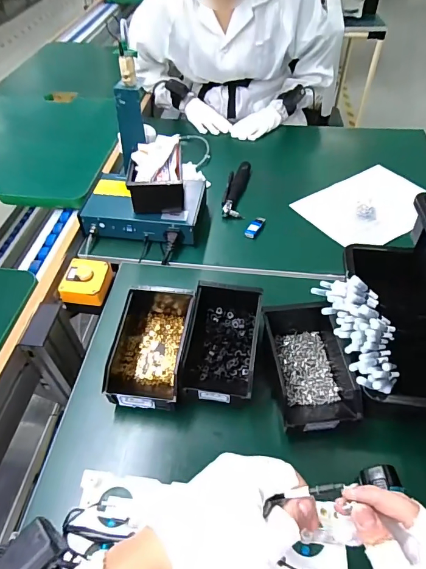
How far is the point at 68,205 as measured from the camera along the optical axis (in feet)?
2.750

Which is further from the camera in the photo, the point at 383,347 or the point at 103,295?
the point at 103,295

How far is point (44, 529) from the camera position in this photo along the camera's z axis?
260mm

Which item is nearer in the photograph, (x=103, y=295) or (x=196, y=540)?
(x=196, y=540)

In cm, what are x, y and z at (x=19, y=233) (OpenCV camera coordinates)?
(-66.7, -17.7, 134.0)

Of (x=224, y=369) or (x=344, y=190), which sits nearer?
(x=224, y=369)

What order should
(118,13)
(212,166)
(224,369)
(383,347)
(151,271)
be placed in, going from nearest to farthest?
(383,347)
(224,369)
(151,271)
(212,166)
(118,13)

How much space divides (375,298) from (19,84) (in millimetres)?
1448

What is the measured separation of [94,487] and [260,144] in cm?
94.8

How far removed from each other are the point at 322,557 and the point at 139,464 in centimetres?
29.2

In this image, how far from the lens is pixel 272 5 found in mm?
933

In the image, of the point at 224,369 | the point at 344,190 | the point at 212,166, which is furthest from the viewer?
the point at 212,166

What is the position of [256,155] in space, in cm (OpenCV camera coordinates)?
(12.0, -35.5, 107.4)

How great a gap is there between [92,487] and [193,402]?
21.3cm

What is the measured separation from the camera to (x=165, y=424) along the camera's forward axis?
0.552 m

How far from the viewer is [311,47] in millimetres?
1019

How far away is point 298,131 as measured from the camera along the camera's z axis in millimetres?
1123

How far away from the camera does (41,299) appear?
654mm

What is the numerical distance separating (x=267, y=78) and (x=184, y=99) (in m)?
0.241

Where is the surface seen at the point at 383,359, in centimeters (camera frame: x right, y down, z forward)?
(21.8, 9.6, 49.7)

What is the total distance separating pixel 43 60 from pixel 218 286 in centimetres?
137.8

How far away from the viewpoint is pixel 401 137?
1.056m

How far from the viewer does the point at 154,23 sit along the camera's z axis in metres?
1.010
